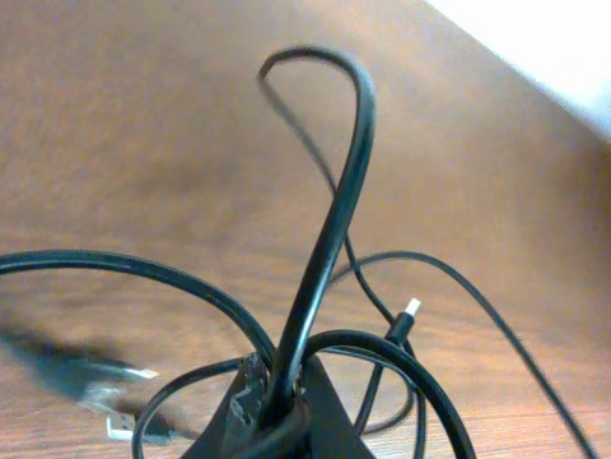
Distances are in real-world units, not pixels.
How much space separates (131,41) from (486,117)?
1.448ft

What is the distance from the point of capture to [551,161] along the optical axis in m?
0.633

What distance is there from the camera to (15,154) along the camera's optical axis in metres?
0.202

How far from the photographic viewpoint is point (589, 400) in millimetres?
510

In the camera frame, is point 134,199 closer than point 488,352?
Yes

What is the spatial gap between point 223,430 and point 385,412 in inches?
10.80

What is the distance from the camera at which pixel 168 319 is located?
0.228 m

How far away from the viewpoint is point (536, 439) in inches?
16.49

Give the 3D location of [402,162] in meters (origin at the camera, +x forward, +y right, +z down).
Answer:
(0.399, 0.093, -0.064)

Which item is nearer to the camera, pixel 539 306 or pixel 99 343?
pixel 99 343

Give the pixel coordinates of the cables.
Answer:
(322, 255)

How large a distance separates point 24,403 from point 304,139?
245 millimetres

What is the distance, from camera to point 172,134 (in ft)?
0.848

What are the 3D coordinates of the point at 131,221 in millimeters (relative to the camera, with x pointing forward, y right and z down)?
(229, -98, -5)

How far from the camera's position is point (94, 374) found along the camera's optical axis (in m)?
0.199

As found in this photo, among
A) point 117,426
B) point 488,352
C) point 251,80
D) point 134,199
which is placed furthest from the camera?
point 488,352

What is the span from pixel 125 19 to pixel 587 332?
63.2 centimetres

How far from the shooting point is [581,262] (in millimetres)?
601
